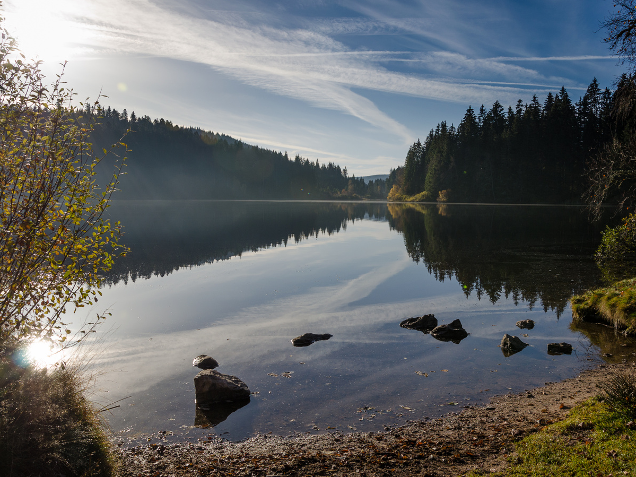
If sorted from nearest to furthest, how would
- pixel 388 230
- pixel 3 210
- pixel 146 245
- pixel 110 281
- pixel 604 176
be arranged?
pixel 3 210 < pixel 604 176 < pixel 110 281 < pixel 146 245 < pixel 388 230

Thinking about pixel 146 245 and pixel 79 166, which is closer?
pixel 79 166

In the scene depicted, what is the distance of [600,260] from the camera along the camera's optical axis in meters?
25.5

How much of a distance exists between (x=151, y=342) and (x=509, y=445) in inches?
427

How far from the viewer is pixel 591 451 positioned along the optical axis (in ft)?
18.8

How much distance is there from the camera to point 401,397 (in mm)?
9284

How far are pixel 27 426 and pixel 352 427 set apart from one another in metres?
5.38

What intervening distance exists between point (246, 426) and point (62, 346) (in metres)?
4.76

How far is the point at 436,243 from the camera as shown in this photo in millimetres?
35826

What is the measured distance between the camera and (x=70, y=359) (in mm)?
8491

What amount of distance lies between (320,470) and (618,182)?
9.42 m

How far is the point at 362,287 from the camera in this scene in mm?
20795

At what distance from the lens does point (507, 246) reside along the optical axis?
33.5 m

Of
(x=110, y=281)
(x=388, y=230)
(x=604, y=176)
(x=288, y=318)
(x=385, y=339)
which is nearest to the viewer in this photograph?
(x=604, y=176)

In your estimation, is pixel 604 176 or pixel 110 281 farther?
pixel 110 281

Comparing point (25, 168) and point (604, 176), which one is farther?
point (604, 176)

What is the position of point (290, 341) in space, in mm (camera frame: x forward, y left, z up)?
(13170, 867, -3373)

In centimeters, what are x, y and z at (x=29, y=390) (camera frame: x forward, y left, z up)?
(645, 444, -234)

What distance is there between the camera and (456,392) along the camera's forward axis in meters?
9.45

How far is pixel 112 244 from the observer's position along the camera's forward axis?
21.7 feet

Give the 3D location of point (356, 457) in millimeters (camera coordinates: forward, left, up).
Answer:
(6733, -667, -3671)

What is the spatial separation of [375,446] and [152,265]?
2302cm

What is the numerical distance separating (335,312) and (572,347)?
8450 millimetres
